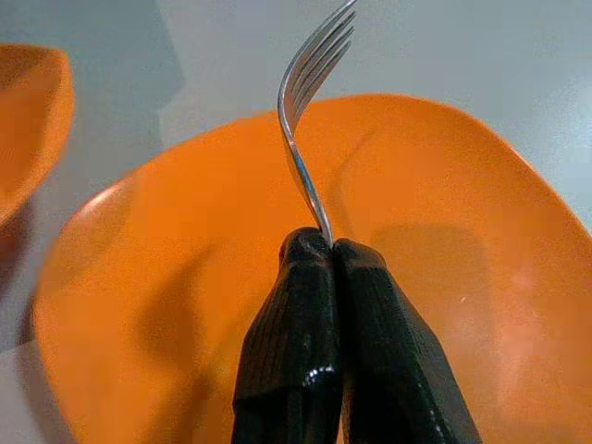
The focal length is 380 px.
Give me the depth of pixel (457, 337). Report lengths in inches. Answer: Around 5.5 inches.
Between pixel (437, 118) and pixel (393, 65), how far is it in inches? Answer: Around 3.6 inches.
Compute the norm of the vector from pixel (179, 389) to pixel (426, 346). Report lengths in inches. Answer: Around 4.0 inches.
